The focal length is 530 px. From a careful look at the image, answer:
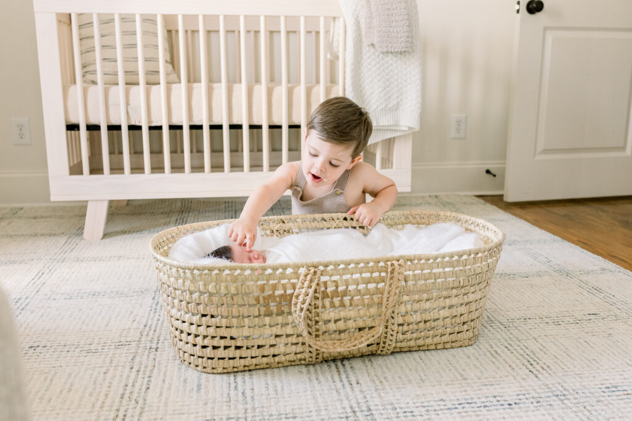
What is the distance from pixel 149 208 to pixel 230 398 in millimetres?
1568

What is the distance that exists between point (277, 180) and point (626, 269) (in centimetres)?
100

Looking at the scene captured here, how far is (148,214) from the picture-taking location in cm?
216

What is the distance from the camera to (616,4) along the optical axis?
2277 mm

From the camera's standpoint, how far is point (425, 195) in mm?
2488

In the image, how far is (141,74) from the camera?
5.57 ft

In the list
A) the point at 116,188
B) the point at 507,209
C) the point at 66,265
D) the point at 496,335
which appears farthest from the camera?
the point at 507,209

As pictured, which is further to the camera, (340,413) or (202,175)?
(202,175)

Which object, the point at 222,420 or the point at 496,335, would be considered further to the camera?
the point at 496,335

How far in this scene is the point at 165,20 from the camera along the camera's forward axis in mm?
2223

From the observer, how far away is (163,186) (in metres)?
1.82

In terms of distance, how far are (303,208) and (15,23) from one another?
1531 millimetres

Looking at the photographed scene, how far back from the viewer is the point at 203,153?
2.31 metres

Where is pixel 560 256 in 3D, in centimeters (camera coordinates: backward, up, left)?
(-157, -14, -72)

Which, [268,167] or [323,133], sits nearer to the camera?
[323,133]

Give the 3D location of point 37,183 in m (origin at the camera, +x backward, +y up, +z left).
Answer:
(-2.25, 0.12, 1.18)

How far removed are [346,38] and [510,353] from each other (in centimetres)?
119

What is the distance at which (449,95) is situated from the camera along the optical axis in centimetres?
245

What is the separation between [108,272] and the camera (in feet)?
4.76

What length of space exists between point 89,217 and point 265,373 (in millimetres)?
1133

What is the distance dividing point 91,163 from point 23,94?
390 mm

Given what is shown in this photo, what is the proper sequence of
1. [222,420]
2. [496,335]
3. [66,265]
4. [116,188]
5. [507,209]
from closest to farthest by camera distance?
[222,420] → [496,335] → [66,265] → [116,188] → [507,209]

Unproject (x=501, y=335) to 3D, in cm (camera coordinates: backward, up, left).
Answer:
(-107, -25, -37)
